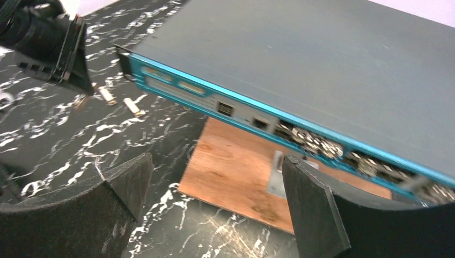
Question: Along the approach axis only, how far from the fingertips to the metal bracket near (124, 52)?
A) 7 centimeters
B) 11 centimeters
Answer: B

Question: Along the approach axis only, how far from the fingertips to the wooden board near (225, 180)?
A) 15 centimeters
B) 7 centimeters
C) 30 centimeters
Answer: A

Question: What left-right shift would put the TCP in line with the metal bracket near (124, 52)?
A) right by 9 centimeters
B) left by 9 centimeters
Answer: B

